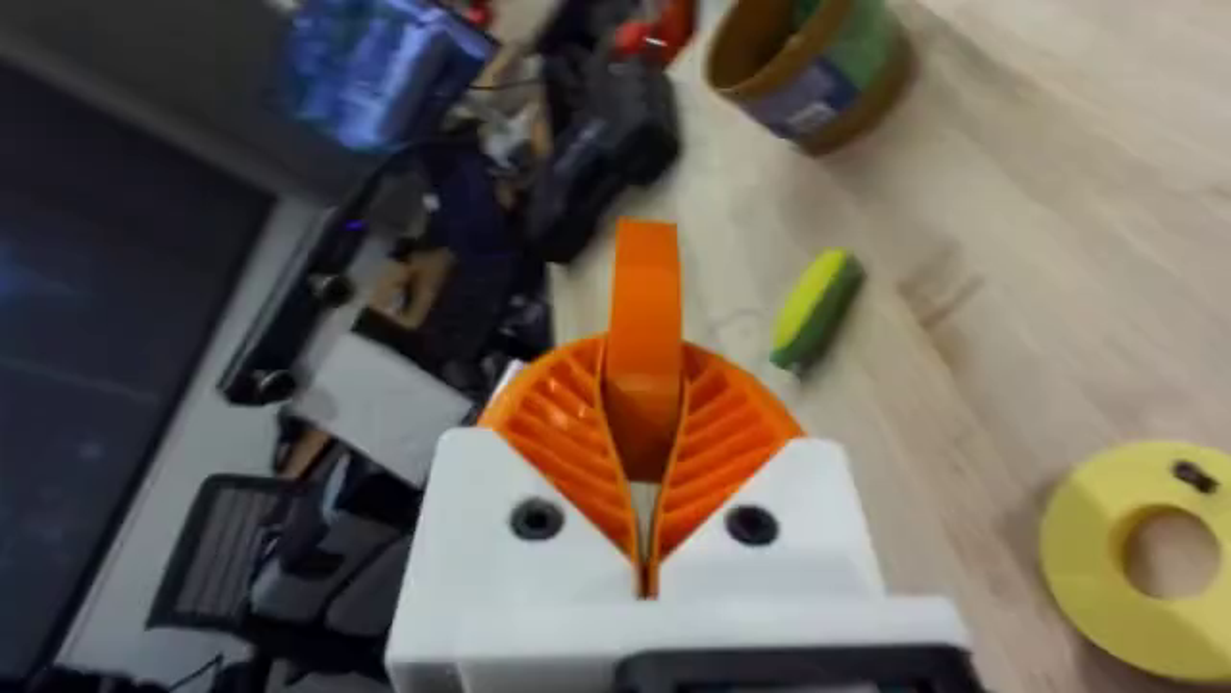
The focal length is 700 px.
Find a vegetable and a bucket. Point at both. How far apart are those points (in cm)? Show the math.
Vegetable: pixel (818, 307), depth ~ 47.7 cm
Bucket: pixel (808, 70), depth ~ 51.7 cm
Gap across the image ~ 17.6 cm
Depth gap = 51.7 - 47.7 = 4.0 cm
Total distance = sqrt(gap across the image**2 + depth gap**2) = sqrt(17.6**2 + 4.0**2) = 18.0 cm
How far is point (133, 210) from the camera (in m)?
2.802
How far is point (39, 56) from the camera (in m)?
2.740
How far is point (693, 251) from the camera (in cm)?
70.8
